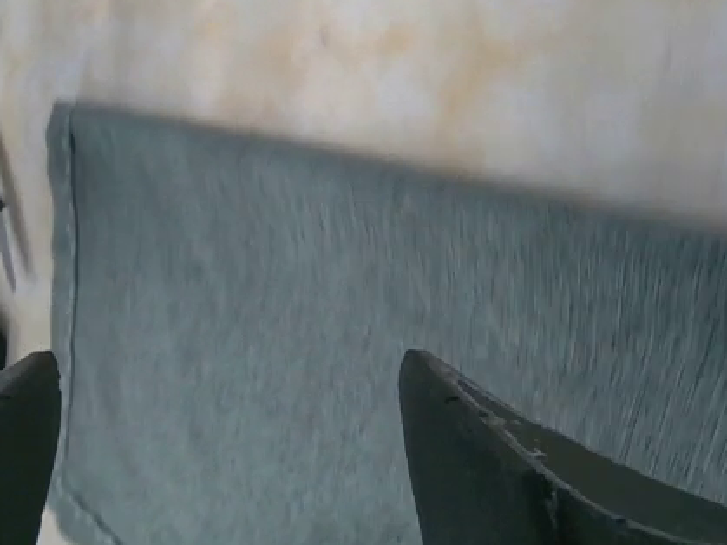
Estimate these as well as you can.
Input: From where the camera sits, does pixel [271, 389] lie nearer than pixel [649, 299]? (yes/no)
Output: No.
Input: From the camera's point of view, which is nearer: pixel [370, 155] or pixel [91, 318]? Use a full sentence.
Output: Of pixel [370, 155] and pixel [91, 318], the lower depth value goes to pixel [370, 155].
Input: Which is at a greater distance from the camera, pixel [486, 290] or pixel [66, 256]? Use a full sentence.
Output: Of pixel [486, 290] and pixel [66, 256], the camera is farther from pixel [66, 256].
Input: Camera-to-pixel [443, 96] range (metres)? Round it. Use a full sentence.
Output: Along the camera's viewing axis, pixel [443, 96] is 0.22 m out.
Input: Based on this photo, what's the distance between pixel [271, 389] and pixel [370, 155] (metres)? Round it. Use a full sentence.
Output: The actual distance between pixel [271, 389] and pixel [370, 155] is close to 0.10 m.
